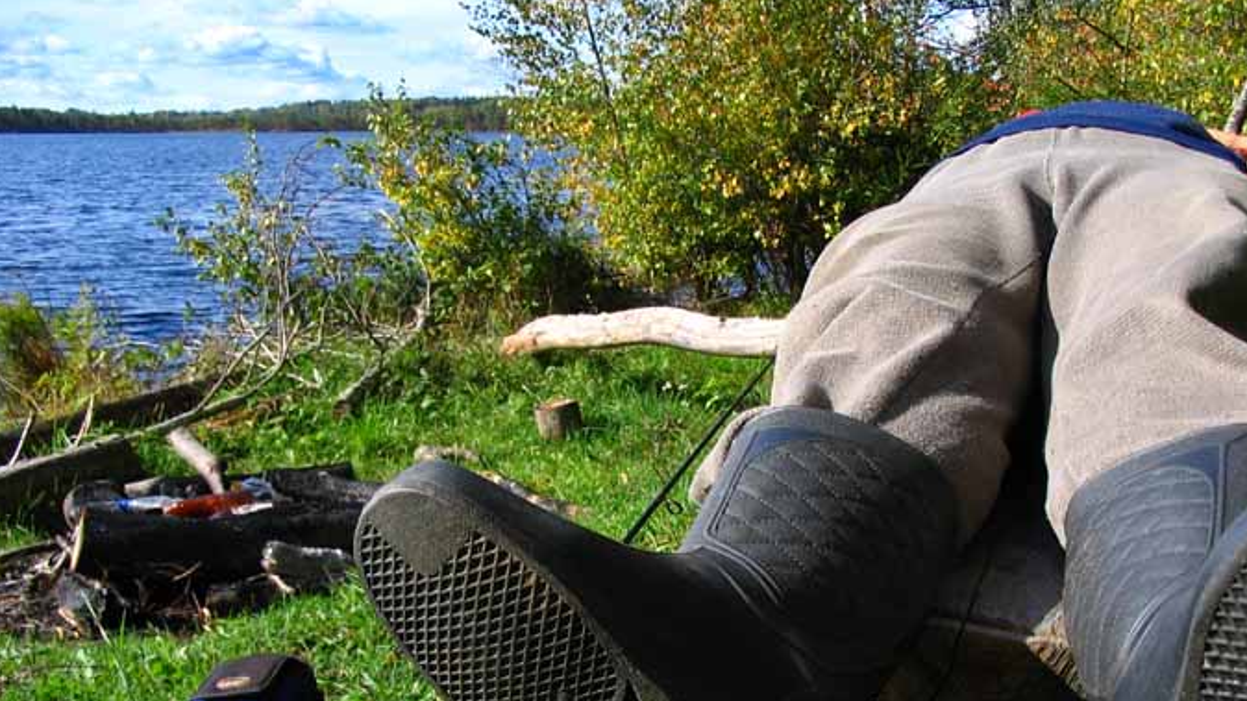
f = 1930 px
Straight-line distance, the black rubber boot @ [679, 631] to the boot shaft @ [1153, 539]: 0.267 m.
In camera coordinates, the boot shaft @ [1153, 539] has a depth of 1.065 m.
